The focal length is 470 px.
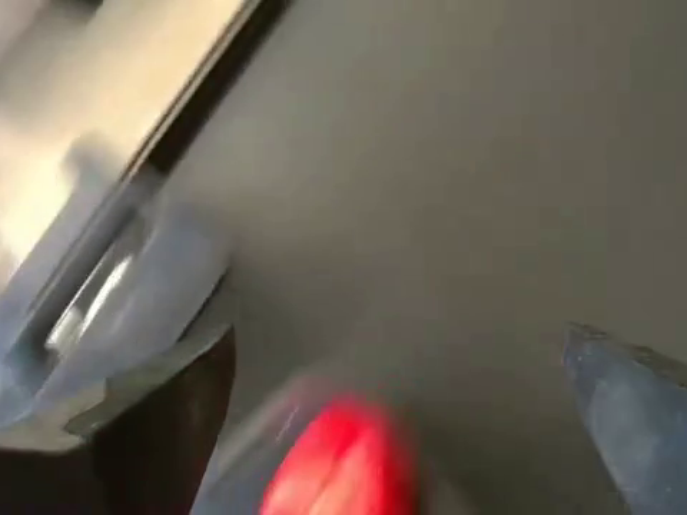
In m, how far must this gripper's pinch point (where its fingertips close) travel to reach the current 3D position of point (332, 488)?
0.158

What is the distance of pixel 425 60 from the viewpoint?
35.0 cm

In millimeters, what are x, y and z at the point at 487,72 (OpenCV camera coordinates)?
(102, -132, 326)

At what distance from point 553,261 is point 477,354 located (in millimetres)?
72

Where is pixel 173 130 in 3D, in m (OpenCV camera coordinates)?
(-0.159, -0.119, 0.440)

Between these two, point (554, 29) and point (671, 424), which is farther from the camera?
point (554, 29)

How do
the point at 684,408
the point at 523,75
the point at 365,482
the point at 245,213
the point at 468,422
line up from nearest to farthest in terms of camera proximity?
the point at 684,408 → the point at 365,482 → the point at 468,422 → the point at 523,75 → the point at 245,213

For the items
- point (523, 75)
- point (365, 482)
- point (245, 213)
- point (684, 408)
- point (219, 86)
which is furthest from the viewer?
point (219, 86)

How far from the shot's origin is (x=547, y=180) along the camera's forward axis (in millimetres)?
287

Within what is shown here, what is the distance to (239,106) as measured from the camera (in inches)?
16.30

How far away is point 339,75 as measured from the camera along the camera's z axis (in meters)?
0.379

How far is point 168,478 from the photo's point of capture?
77 mm

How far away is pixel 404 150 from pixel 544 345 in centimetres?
16.4

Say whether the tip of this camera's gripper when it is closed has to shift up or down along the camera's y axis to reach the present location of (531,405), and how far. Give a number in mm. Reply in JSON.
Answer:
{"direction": "down", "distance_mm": 63}

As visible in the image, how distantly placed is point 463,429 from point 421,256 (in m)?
0.110

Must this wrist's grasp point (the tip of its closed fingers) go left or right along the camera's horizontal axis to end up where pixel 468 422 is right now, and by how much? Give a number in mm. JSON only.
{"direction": "right", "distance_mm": 59}

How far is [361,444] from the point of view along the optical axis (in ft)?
0.774

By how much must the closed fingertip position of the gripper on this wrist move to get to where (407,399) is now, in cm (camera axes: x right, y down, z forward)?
(2.6, 6.8, 17.5)

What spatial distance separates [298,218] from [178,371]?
0.280 metres

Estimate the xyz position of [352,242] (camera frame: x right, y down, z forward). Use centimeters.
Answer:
(0.7, -1.1, 33.0)

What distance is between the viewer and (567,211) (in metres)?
0.277

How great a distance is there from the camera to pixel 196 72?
0.454 meters

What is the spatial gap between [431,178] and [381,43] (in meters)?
0.131

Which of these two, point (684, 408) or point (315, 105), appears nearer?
point (684, 408)

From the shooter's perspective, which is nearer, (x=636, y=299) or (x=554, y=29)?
(x=636, y=299)

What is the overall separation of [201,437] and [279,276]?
0.260m

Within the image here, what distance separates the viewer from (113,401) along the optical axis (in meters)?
0.069
